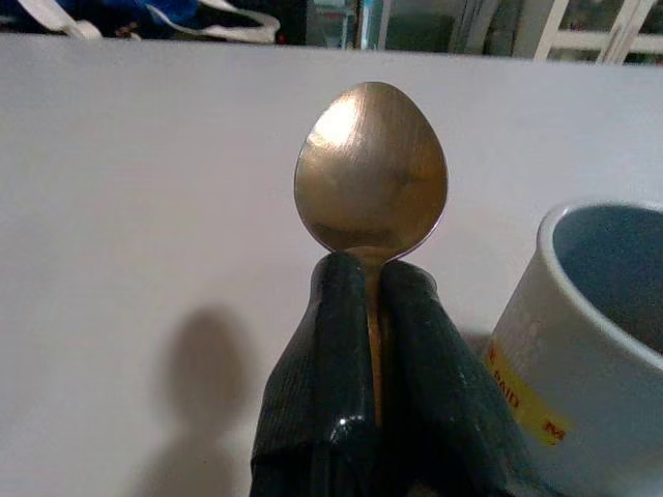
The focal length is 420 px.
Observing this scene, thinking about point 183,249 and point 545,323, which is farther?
point 183,249

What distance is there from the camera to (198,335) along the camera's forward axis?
0.615 ft

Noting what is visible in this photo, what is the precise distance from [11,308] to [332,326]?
0.191m

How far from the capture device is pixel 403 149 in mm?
126

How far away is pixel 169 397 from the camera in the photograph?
16.4 centimetres

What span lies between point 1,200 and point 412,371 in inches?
11.34

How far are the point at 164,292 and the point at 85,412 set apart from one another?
0.064 meters

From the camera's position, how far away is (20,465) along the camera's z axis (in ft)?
0.462

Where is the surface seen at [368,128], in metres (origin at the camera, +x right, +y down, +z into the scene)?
(0.010, -0.036, 0.129)

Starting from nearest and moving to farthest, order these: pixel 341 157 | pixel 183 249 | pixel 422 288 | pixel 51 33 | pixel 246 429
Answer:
pixel 422 288 → pixel 341 157 → pixel 246 429 → pixel 183 249 → pixel 51 33

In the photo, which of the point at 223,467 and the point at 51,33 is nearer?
the point at 223,467

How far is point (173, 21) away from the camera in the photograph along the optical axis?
25.18 inches

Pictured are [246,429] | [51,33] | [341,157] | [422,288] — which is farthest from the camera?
[51,33]

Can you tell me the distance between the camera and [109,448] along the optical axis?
0.147 m

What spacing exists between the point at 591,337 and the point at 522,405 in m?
0.044

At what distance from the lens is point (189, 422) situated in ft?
0.515

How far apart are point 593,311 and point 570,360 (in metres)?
0.017

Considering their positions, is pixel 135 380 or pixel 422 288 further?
pixel 135 380

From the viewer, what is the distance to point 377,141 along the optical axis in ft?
0.419

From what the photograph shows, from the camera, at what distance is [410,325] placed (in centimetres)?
7.2

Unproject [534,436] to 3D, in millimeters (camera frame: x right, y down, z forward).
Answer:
(67, 64, 143)

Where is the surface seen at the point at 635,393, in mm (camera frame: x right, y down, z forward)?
(76, 37, 106)
